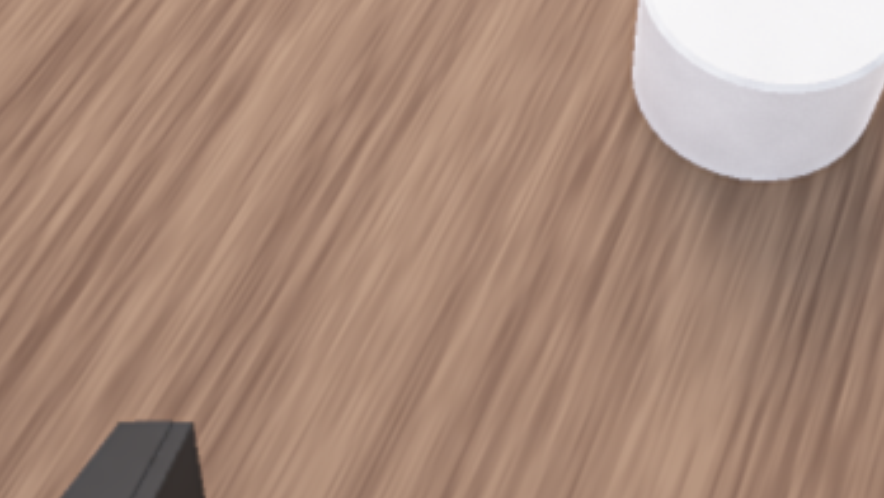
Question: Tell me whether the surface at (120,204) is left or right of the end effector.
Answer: It's left for the surface at (120,204).

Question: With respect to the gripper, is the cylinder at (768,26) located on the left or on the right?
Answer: Confirmed: right.

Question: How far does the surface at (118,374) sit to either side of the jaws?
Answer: Roughly 10 centimetres to the left.

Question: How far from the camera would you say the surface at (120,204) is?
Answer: Around 27 centimetres.

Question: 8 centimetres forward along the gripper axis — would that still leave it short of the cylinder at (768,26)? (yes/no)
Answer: yes

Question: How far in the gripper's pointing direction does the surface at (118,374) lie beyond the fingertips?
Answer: Roughly 12 centimetres ahead of the tips.

